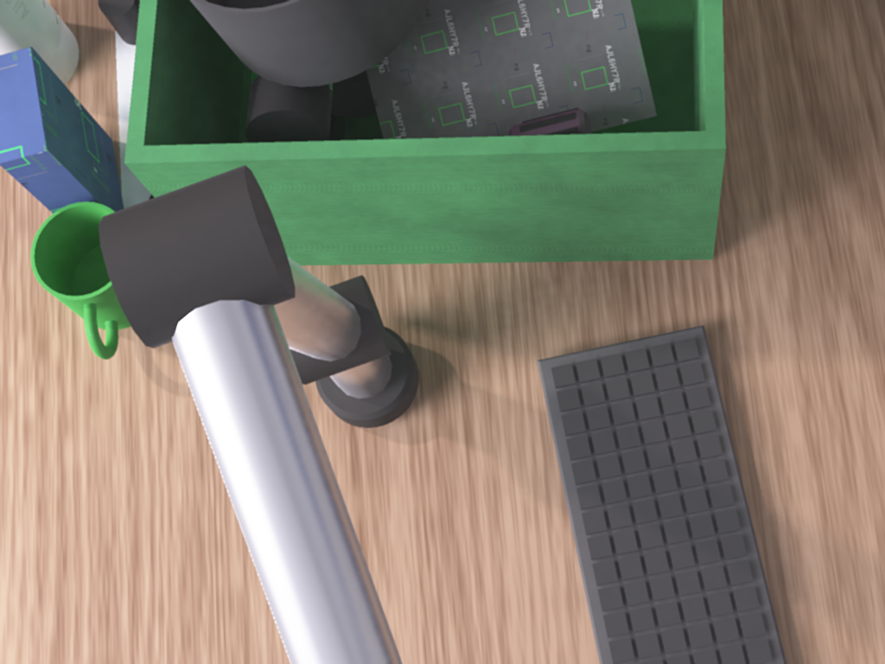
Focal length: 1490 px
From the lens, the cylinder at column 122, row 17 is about 123.8 cm away.
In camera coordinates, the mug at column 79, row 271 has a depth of 122.7 cm.
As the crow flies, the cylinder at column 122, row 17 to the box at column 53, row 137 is 18.9 cm.
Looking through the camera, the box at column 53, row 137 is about 109.2 cm away.
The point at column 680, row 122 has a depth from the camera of 119.3 cm.
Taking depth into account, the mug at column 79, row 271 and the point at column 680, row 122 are 50.5 cm apart.
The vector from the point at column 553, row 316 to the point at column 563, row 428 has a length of 9.4 cm.
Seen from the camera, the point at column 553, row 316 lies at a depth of 116.6 cm.
